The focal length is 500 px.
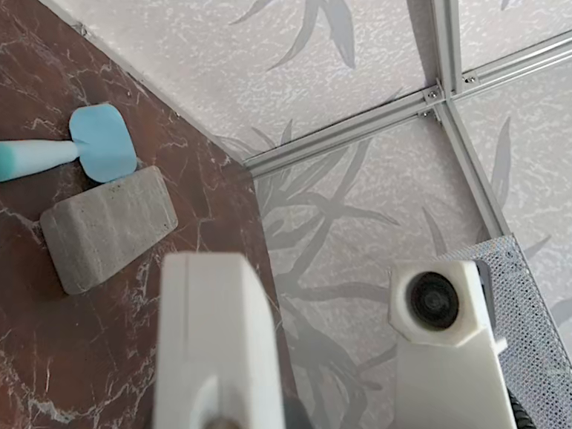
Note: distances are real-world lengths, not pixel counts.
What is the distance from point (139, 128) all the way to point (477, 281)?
447mm

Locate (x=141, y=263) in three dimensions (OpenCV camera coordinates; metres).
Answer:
(-0.147, 0.044, 0.499)

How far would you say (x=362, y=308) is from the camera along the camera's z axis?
88.6 cm

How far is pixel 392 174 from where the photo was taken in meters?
0.916

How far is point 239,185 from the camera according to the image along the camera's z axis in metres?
0.852

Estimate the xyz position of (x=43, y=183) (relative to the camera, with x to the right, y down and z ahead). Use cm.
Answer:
(-19.9, -2.4, 39.0)

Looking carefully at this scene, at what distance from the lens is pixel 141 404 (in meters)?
0.445

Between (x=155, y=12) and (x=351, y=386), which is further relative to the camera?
(x=351, y=386)

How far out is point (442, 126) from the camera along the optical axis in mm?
870

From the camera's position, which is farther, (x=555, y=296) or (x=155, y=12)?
(x=555, y=296)

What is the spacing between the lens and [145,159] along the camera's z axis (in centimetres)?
56.2

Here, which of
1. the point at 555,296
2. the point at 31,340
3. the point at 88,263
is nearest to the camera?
the point at 31,340

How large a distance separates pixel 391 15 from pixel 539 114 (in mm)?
331

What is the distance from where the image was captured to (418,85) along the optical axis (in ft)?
2.926

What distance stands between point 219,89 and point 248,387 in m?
0.712

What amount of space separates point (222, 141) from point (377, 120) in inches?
11.24

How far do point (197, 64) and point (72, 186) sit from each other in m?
0.311

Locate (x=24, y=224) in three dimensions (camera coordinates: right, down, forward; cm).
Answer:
(-19.7, 0.6, 36.0)

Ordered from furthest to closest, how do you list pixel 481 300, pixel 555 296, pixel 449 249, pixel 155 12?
pixel 449 249, pixel 555 296, pixel 155 12, pixel 481 300

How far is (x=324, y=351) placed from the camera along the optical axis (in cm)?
88.9

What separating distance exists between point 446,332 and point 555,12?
748 millimetres

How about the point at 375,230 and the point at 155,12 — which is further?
the point at 375,230

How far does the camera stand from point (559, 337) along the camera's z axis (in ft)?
2.477
